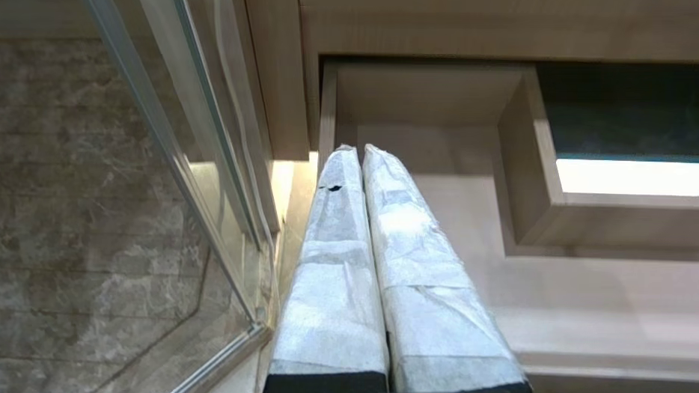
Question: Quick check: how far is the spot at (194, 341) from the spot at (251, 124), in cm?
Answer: Approximately 39.1 cm.

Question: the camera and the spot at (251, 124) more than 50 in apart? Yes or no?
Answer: No.

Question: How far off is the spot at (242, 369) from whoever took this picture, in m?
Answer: Approximately 0.788 m.

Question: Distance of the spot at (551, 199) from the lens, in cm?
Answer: Approximately 55.8 cm.

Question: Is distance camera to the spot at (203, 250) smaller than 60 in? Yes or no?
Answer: Yes.

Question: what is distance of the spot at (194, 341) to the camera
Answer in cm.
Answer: Approximately 78.5 cm.

